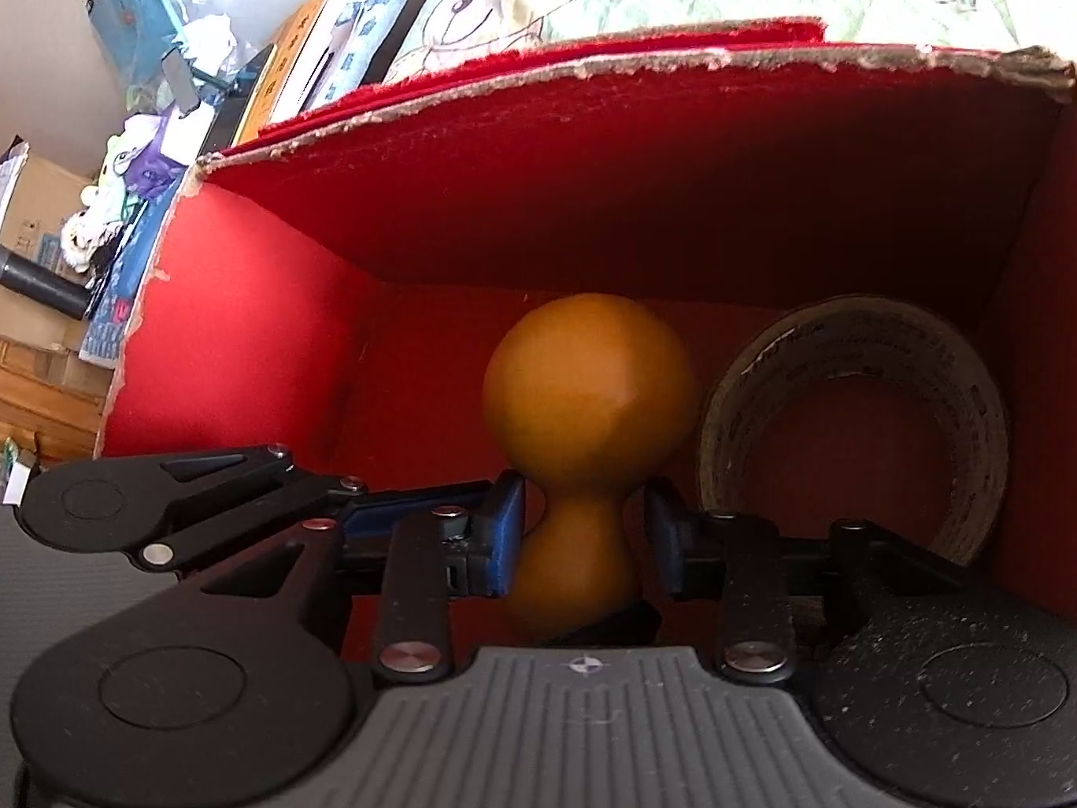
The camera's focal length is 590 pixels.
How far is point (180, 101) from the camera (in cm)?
47.4
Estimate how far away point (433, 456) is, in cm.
22.3
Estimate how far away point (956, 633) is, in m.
0.052
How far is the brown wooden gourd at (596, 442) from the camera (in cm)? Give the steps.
Real size ~ 6.7 cm
Edge pixels: (579, 294), (616, 610)
Apparent size = sqrt((616 - 579)**2 + (610 - 294)**2) = 318 px
Depth = focal length * real size / apparent size = 590 * 6.7 / 318 = 12.4 cm
